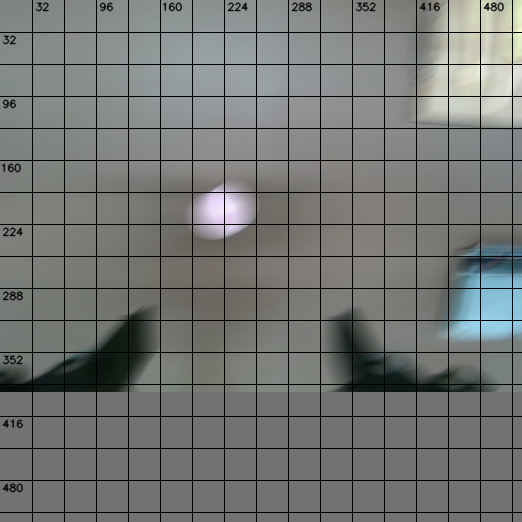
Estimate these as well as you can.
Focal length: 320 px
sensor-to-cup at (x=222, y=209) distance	55 centimeters.
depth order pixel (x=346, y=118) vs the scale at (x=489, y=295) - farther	The scale at (x=489, y=295).
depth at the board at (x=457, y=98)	55 centimeters.
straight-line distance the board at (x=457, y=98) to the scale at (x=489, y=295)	40 centimeters.
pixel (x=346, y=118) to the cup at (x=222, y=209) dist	27 centimeters.
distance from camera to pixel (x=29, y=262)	55 centimeters.
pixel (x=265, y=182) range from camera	56 centimeters.
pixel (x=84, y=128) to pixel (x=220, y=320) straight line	42 centimeters.
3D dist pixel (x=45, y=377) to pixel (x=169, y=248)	47 centimeters.
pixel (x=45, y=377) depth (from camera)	11 centimeters.
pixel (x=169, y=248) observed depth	57 centimeters.
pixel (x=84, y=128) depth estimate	50 centimeters.
